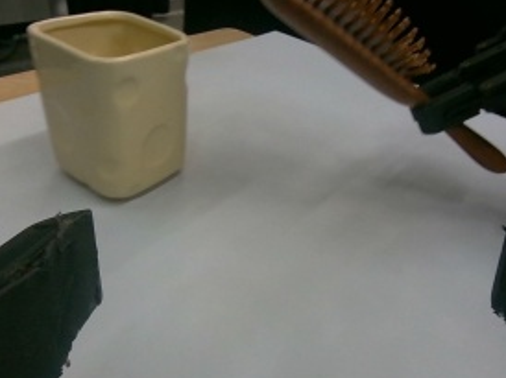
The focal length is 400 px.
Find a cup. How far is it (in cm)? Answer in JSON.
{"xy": [113, 102], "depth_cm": 24.7}
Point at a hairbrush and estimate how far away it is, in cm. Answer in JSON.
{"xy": [366, 32], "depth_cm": 25.0}
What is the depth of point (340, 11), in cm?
23.9
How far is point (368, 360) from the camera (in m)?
0.234
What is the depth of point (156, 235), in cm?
28.4
